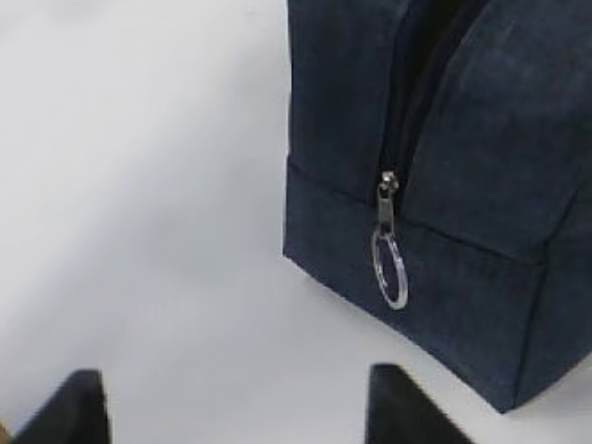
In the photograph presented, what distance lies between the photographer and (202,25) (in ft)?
1.828

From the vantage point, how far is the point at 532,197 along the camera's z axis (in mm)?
266

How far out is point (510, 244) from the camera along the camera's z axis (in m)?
0.286

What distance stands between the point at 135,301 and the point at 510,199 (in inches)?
8.30

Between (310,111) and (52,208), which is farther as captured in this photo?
(52,208)

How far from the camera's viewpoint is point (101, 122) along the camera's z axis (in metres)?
0.507

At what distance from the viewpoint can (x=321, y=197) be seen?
1.070 feet

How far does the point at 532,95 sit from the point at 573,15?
0.92 inches

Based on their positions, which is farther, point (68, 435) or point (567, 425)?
point (567, 425)

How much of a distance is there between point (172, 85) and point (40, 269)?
5.74 inches

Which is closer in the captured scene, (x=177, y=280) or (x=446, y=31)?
(x=446, y=31)

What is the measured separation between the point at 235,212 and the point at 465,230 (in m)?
0.179

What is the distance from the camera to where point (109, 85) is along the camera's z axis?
530mm

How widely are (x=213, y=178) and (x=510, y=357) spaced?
0.653 feet

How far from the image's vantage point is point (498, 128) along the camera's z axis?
24.9 cm

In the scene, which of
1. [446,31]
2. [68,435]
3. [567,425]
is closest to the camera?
[68,435]

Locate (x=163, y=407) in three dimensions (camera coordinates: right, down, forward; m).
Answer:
(-0.058, 0.081, 0.378)

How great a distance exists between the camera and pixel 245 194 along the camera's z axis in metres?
0.455

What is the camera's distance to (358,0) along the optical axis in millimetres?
264

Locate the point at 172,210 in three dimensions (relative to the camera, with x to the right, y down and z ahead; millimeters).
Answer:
(-64, -6, 454)

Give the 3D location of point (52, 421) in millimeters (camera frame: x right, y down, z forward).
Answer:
(-28, 23, 97)

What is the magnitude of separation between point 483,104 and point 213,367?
0.634ft

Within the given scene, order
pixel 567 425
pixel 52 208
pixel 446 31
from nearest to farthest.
pixel 446 31, pixel 567 425, pixel 52 208
